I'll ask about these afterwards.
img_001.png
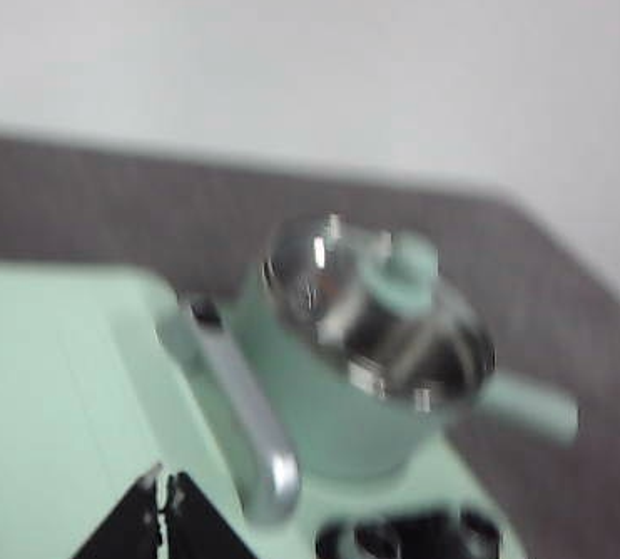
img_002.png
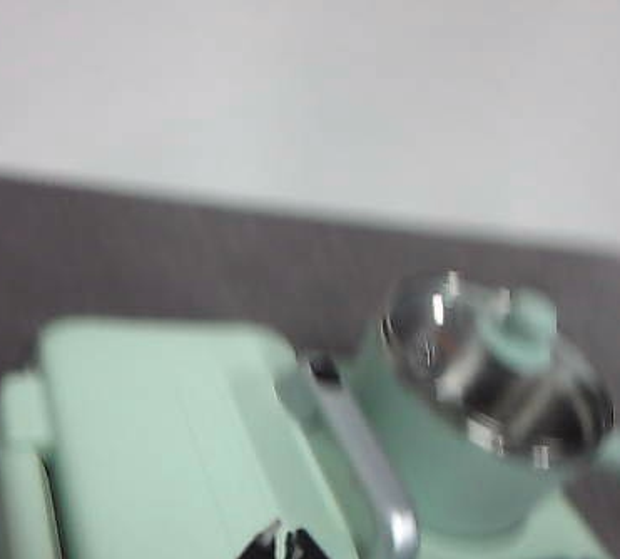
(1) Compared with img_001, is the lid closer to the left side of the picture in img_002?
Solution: no
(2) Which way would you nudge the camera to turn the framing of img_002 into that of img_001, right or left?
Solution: right
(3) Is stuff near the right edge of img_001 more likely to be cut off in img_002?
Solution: yes
